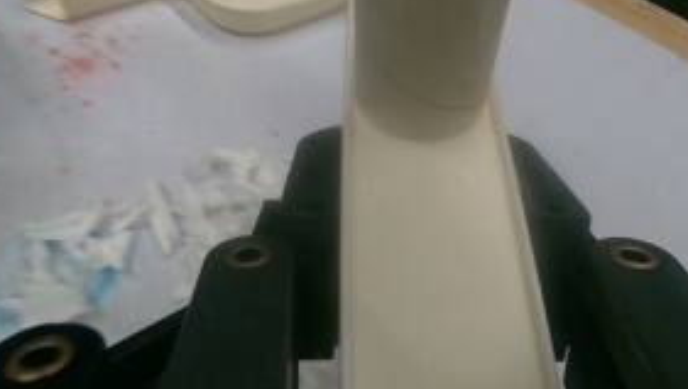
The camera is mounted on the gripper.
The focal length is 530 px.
Of the surface at (162,228) and the surface at (415,128), nearest the camera position is the surface at (415,128).
The camera sees the surface at (302,275) at a depth of 8.0 centimeters.
The distance between the lens and the surface at (439,228) is 8.0 centimeters.
The depth of the surface at (676,275) is 6.7 centimeters.
The surface at (659,302) sits 6.2 centimeters from the camera.
Measured from the camera, the surface at (153,165) is 25.1 centimeters away.
From the surface at (415,128) to the surface at (676,275) it is 4.4 centimeters.
Measured in 3D, the distance from the surface at (659,302) to the surface at (153,165) is 22.9 centimeters.
